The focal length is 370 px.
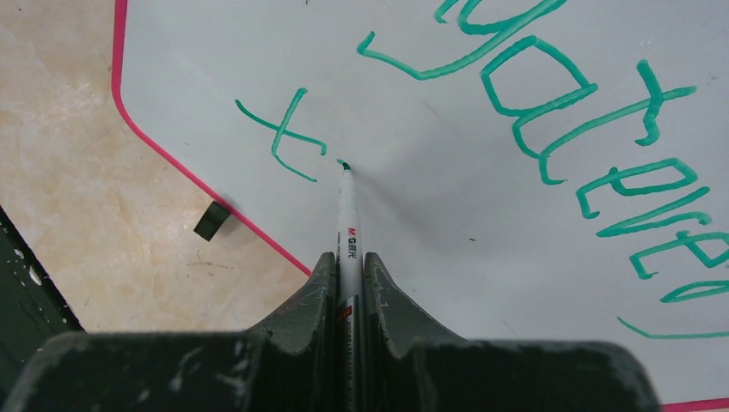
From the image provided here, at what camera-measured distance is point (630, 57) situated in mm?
112

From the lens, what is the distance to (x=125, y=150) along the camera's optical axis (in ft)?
0.850

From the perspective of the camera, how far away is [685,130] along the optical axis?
11.8cm

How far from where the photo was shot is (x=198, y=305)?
26.8 cm

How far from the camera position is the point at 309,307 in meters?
0.087

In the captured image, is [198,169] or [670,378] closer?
[670,378]

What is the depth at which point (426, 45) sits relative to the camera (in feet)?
0.437

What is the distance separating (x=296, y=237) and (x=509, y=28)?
0.545 ft

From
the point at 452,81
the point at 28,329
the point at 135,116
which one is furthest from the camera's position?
the point at 28,329

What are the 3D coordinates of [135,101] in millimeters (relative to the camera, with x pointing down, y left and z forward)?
(-63, 136, 218)

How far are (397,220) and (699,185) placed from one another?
0.118m

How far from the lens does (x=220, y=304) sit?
0.271 m

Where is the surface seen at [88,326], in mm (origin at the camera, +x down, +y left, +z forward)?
(83, 195, 258)

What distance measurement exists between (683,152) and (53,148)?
34.6 centimetres

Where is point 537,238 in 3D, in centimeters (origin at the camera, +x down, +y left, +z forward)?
(1.3, -7.7, 16.4)

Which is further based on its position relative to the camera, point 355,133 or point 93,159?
point 93,159

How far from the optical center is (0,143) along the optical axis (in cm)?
24.8

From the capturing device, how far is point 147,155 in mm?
261

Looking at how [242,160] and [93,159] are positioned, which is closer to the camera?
[242,160]

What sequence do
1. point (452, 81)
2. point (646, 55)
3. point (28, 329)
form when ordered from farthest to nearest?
point (28, 329), point (452, 81), point (646, 55)

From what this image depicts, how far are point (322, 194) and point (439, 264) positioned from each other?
0.073m

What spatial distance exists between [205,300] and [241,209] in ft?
0.262

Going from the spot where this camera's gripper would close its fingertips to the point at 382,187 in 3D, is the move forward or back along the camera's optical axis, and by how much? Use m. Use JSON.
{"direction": "forward", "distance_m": 0.033}

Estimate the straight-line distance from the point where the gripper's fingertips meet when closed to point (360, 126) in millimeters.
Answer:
59

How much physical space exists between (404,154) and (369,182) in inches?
1.05

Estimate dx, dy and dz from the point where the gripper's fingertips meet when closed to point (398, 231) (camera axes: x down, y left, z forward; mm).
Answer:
(-8, -22, 47)

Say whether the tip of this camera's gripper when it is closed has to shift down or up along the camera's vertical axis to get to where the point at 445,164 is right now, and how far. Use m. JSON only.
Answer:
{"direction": "up", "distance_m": 0.039}
